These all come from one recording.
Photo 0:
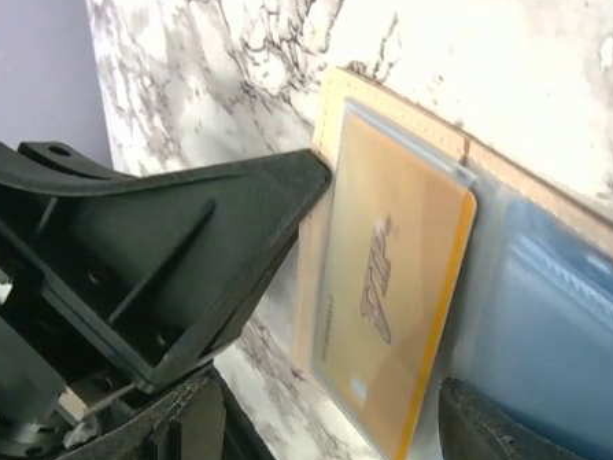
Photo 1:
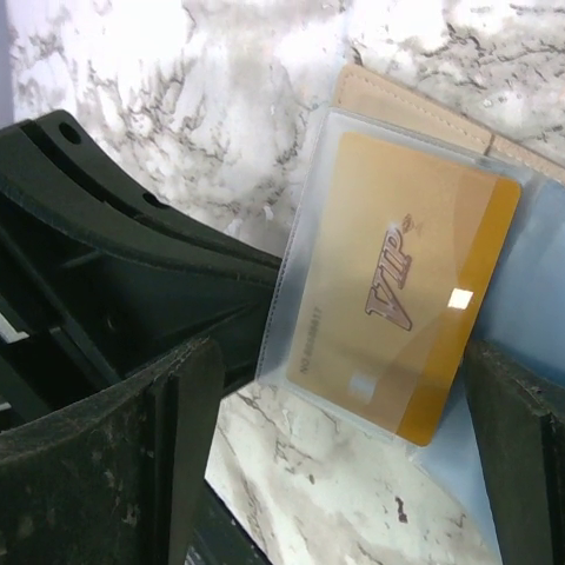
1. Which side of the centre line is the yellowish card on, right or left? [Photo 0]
Right.
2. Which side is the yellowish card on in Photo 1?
Right.
